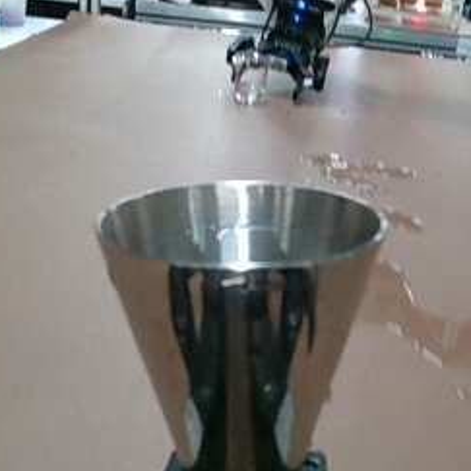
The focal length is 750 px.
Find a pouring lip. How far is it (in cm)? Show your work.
Location: (103, 233)
Endpoints: (94, 226), (388, 226)
Size in the image = 388 - 94 = 294 px
Real size: about 4.5 cm
Distance = focal length * real size / size in the image = 750 * 4.5 / 294 = 11.5 cm
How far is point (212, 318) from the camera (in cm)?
10.0
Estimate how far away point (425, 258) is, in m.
0.586
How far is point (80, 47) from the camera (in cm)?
130.6
